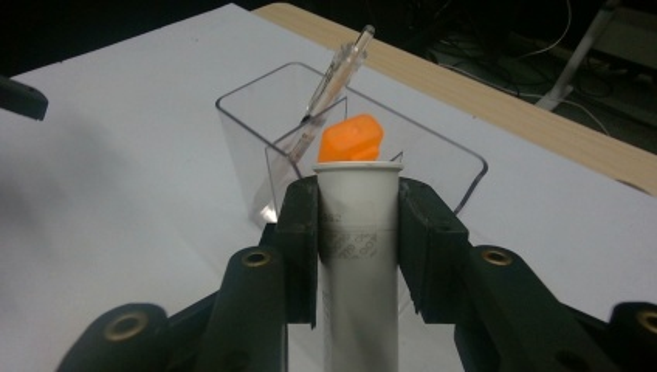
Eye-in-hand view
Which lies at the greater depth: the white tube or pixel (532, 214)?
pixel (532, 214)

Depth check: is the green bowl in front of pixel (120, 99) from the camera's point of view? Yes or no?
I'd need a view that shows the green bowl, and this one doesn't.

